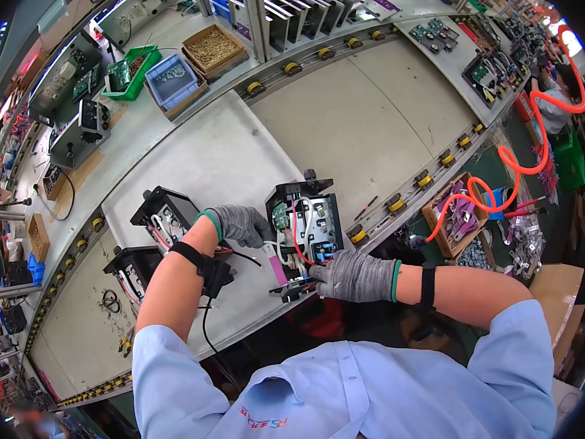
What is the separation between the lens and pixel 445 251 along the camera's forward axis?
0.537 meters

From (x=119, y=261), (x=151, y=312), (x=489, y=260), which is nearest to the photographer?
(x=151, y=312)

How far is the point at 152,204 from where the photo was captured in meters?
0.423

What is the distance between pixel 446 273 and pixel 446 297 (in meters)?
0.034

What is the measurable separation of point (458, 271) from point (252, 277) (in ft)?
1.545

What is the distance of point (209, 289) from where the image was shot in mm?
359

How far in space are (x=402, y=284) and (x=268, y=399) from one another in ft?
0.894

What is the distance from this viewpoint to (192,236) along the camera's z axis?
33.5 cm

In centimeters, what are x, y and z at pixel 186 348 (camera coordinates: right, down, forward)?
(-14.2, 17.3, 24.1)

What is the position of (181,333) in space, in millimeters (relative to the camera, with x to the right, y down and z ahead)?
(-155, 159, 257)

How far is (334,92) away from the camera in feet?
2.241

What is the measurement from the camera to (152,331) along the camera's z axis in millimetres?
219

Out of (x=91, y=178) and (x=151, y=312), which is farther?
(x=91, y=178)

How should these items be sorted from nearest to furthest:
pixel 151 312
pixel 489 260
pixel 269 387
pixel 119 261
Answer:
pixel 151 312 → pixel 269 387 → pixel 119 261 → pixel 489 260

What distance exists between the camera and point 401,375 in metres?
0.244

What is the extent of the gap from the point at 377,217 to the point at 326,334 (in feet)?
1.675

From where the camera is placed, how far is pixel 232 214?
391 millimetres

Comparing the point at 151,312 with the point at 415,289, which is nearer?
the point at 151,312

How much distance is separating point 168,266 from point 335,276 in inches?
10.26

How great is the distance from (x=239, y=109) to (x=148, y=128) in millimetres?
325

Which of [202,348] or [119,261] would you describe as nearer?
[119,261]

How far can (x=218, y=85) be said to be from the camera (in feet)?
1.925

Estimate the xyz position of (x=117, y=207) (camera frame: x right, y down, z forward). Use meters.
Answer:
(-0.574, -0.040, 0.574)
